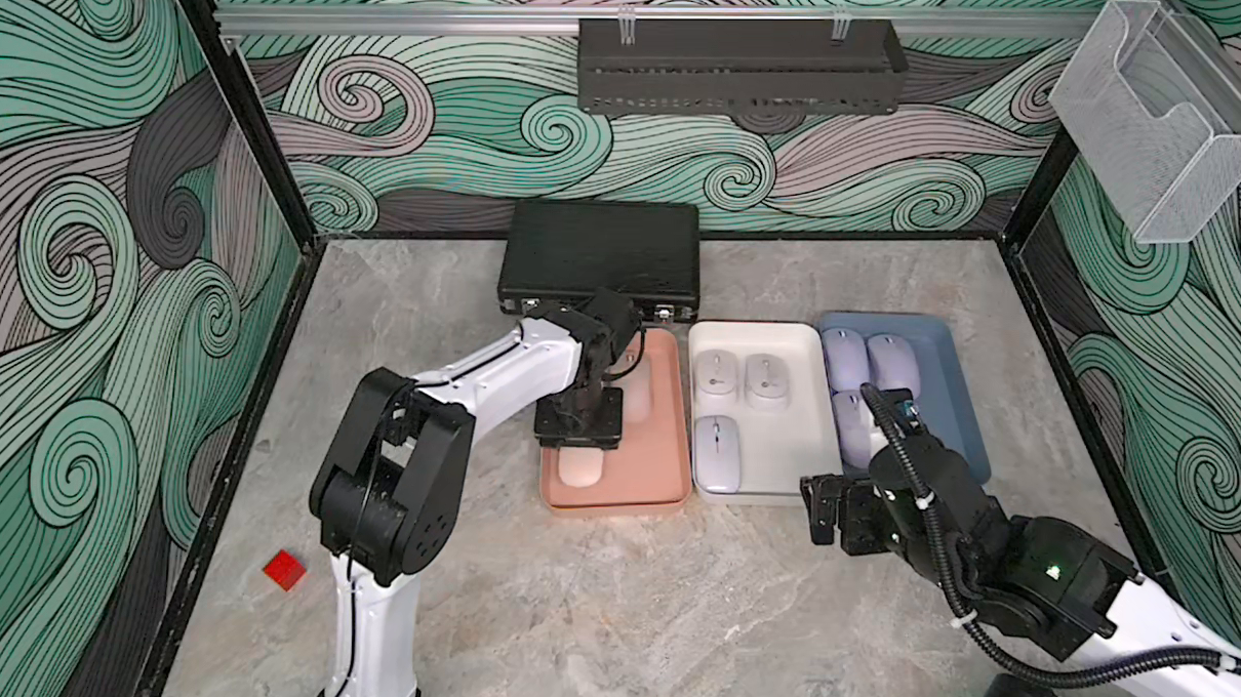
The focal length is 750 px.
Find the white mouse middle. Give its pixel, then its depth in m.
(717, 370), 1.037 m
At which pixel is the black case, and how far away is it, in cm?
(658, 248), 113.0 cm
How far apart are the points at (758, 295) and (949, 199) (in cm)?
37.7
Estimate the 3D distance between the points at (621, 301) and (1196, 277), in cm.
69.4
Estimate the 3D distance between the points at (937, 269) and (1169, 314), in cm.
32.6
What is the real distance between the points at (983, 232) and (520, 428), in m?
0.853
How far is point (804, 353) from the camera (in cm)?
108.3
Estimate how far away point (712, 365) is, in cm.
104.3
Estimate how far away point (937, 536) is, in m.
0.535
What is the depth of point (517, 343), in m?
0.649
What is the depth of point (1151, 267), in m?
0.968
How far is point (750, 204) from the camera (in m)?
1.240
